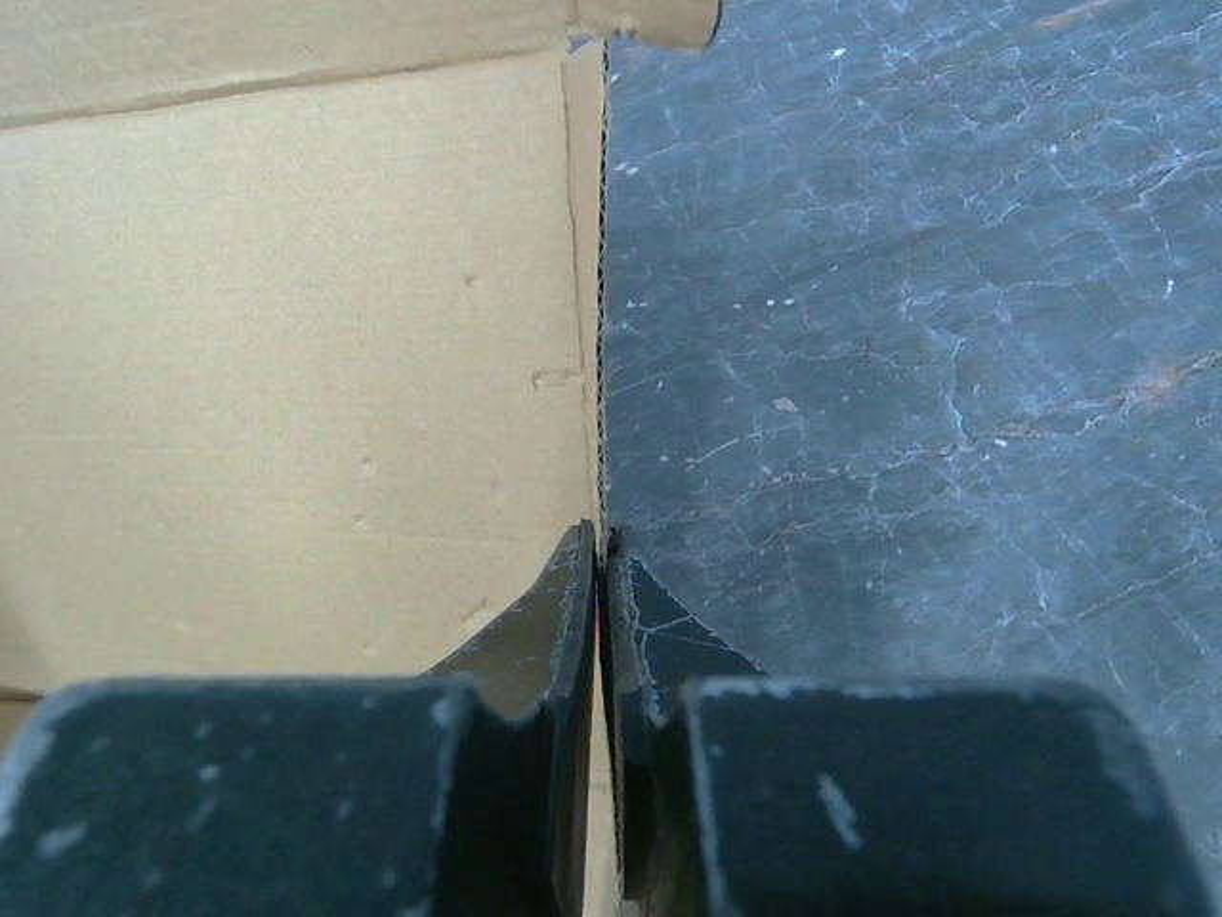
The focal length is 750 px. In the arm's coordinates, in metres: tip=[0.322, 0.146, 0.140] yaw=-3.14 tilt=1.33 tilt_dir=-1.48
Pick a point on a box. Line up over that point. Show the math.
Box: pixel (298, 243)
Spot straight below the gripper: (730, 652)
Error right in the picture ~ -0.076 m
Error up in the picture ~ 0.083 m
Picture right, in the arm's axes = (cos(yaw), sin(yaw)) = (cos(-3.14), sin(-3.14)) = (-1.000, -0.002)
Picture up, in the arm's axes = (-sin(yaw), cos(yaw)) = (0.002, -1.000)
Move = error right * picture right + error up * picture up = -0.076 * (-1.000, -0.002) + 0.083 * (0.002, -1.000) = (0.076, -0.083) m
Target = tip + move = (0.322, 0.146) + (0.076, -0.083) = (0.398, 0.063) m
Distance to move = sqrt(0.076**2 + (-0.083)**2) = 0.113 m
Already lined up (within 0.02 m)? 0.113 >= 0.02, so no
